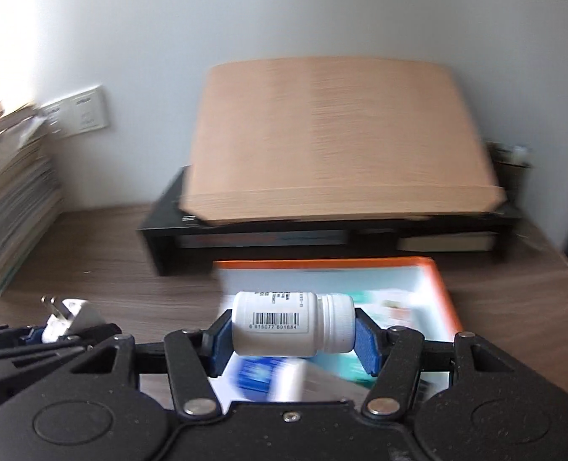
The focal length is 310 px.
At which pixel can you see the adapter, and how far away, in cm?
[71,314], 14.9 cm

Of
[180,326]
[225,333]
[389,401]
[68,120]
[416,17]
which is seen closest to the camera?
[389,401]

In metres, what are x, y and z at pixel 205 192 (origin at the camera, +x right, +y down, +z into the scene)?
(-0.090, -0.044, 0.351)

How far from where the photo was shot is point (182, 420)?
0.051 metres

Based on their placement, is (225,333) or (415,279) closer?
(225,333)

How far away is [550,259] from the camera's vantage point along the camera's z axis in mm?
349

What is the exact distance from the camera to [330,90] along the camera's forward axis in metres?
0.393

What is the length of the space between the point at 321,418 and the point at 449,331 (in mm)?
234

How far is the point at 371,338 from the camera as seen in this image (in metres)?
0.100

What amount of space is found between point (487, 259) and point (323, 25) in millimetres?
411

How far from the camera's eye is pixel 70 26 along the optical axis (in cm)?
37.3

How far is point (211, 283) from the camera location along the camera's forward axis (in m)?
0.372

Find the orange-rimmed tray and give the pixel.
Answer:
[443, 288]

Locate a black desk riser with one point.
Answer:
(290, 235)

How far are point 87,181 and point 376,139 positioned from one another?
54.7cm

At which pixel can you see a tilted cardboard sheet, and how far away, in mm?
(332, 135), 366 mm

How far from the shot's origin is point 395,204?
313mm

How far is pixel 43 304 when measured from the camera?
34.5 cm

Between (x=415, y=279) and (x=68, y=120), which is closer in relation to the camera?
(x=415, y=279)

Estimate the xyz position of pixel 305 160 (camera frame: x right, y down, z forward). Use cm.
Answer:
(2.4, -8.0, 35.6)

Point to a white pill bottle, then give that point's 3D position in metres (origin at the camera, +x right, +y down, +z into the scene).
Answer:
(292, 322), at (0.003, 0.036, 0.119)

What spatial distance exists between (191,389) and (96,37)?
1.910 feet
